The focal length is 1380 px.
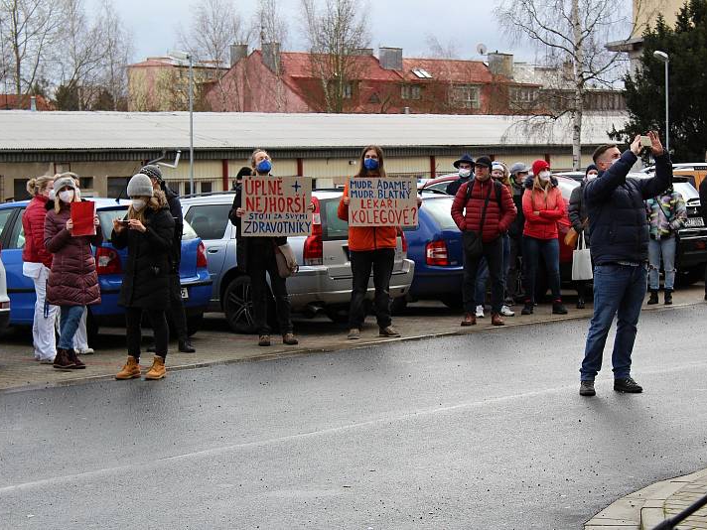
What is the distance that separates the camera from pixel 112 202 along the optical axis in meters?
14.7

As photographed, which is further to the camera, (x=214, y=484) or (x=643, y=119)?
(x=643, y=119)

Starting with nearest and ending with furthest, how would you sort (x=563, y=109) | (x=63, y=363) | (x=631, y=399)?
(x=631, y=399), (x=63, y=363), (x=563, y=109)

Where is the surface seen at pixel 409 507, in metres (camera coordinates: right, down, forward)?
(0.29, 1.24, 7.04)

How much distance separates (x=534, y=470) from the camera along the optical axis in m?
7.89

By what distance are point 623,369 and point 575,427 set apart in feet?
5.23

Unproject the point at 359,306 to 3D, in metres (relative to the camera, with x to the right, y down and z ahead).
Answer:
(0.07, 0.44, 14.83)

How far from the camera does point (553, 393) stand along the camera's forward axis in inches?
418

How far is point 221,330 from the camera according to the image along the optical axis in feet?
53.5

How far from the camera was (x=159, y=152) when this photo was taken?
5003 cm

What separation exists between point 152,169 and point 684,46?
103 ft

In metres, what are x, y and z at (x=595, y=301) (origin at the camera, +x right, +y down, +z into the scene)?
(1.86, 0.28, 10.65)

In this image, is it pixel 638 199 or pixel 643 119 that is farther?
pixel 643 119

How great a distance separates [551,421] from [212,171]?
4189 centimetres

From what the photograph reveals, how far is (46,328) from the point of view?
13470mm

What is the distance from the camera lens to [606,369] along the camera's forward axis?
12.0 metres

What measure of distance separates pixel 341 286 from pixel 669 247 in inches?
199

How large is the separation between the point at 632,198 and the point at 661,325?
17.0 ft

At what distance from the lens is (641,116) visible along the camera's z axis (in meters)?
43.8

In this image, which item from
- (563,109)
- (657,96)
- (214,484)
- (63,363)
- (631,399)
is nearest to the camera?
(214,484)

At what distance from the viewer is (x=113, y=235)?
1199cm

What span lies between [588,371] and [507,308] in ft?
21.6

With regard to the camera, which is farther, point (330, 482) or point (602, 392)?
point (602, 392)
